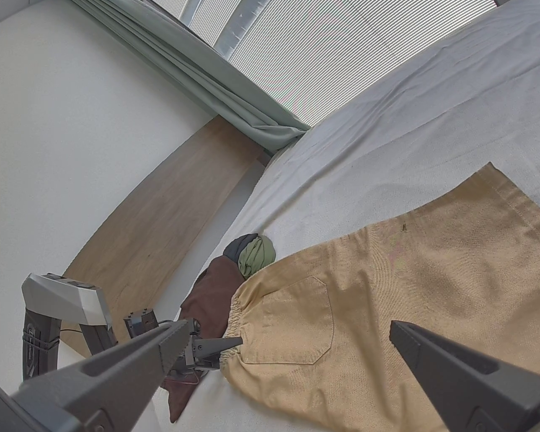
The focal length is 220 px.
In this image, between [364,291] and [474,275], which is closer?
[474,275]

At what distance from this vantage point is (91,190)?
0.861 meters

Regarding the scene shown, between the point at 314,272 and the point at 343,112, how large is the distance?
0.858 meters

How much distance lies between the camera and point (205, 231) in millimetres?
1084

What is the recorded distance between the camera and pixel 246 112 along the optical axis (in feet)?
4.021

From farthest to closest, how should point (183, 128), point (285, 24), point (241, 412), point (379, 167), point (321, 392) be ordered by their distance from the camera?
point (183, 128), point (285, 24), point (379, 167), point (241, 412), point (321, 392)

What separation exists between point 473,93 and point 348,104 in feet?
2.388

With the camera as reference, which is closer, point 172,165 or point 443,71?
point 443,71

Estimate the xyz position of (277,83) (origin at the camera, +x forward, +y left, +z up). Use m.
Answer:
(1.122, -0.035, 0.756)

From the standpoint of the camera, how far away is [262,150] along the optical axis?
1438 mm

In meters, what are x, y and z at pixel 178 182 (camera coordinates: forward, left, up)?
(1.079, 0.476, 0.172)

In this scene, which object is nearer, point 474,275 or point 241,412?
point 474,275

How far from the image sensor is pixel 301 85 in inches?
42.93

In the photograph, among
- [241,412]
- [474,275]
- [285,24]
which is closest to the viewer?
[474,275]

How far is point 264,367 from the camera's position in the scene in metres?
0.251

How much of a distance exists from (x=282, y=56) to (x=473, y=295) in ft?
4.194

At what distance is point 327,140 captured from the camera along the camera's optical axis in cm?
78.3

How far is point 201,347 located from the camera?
284 millimetres

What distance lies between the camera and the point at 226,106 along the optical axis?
1.238 meters

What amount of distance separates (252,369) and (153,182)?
3.293 feet

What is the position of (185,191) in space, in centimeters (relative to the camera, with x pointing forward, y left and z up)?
(108.2, 43.6, 12.6)

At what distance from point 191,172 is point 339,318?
1.089 meters

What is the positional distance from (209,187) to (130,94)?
79.3 centimetres
